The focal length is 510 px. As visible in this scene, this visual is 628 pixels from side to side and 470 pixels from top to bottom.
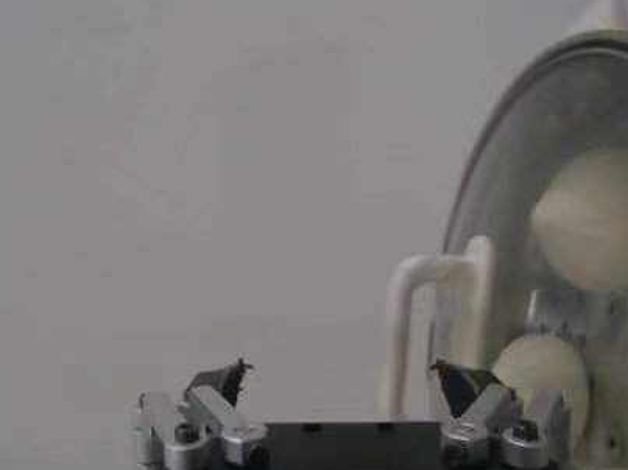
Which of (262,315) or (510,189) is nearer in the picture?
(510,189)

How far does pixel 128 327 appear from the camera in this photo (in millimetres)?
495

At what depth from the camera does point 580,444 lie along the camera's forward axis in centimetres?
29.2

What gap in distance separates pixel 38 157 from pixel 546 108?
0.45 metres

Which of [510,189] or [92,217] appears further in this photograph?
[92,217]

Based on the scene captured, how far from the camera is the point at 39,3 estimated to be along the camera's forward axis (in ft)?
1.70

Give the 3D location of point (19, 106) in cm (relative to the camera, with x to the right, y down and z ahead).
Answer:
(-28.9, -12.5, 50.3)

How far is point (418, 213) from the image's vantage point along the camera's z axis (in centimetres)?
53.4

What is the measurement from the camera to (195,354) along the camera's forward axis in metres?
0.50

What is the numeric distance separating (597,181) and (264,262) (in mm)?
323

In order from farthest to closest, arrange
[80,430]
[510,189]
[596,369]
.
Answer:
[80,430]
[510,189]
[596,369]

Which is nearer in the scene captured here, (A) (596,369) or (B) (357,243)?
(A) (596,369)

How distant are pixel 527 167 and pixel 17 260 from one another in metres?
0.46

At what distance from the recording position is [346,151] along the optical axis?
21.02 inches

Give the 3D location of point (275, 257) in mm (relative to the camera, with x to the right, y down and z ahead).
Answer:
(-39, 23, 516)

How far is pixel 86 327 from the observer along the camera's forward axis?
19.31 inches

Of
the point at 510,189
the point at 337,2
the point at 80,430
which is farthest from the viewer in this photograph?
the point at 337,2

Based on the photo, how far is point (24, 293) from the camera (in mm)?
487

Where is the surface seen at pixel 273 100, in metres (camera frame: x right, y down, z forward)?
(-0.042, -0.138, 0.532)

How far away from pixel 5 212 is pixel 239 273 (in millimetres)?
232

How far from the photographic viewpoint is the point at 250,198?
51.9cm

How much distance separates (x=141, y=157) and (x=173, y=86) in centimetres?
8.0

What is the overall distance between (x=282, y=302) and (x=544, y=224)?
294mm
